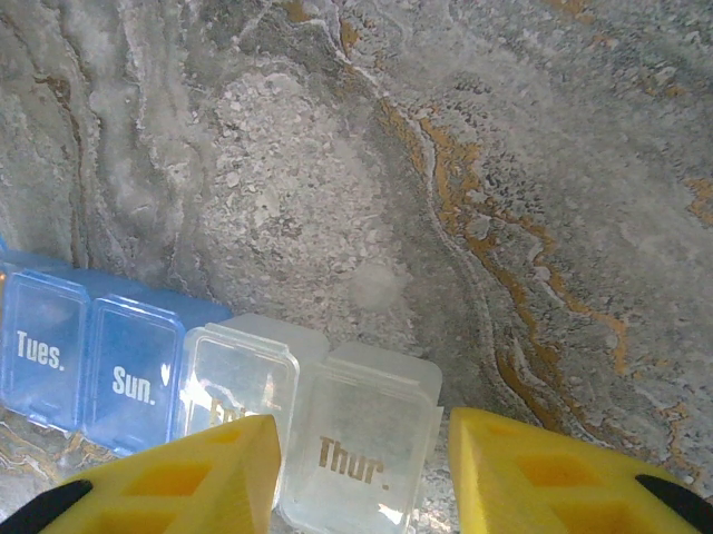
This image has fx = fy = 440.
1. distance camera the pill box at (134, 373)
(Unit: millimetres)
104 millimetres.
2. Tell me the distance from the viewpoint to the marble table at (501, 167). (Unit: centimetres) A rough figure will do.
10 centimetres.
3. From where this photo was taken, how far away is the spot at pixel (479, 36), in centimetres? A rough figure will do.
9 centimetres.
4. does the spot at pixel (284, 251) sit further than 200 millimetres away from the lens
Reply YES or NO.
NO.
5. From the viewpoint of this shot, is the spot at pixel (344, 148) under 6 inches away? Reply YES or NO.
YES.
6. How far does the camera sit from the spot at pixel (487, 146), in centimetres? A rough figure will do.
10 centimetres.
